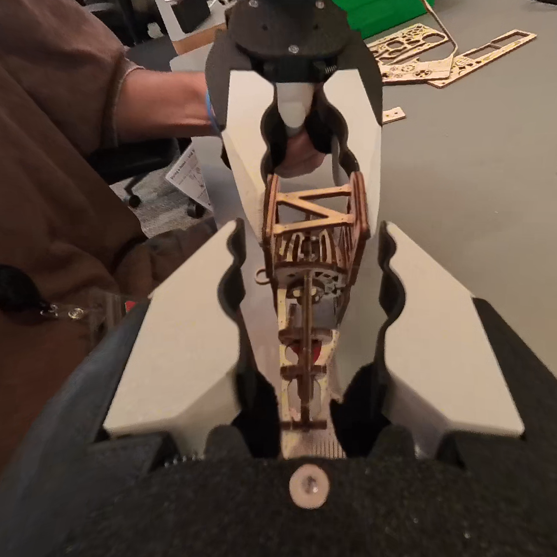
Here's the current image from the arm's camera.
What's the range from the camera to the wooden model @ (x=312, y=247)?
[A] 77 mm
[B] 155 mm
B
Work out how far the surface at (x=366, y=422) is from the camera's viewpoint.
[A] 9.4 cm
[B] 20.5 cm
B
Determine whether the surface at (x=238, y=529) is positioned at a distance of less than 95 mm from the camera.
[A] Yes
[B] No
A
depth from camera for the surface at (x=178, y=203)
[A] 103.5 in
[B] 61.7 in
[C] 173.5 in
B
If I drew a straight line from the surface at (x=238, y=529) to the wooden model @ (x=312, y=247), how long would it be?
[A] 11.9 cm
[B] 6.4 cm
A
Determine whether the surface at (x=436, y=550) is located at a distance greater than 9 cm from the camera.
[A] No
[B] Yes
A
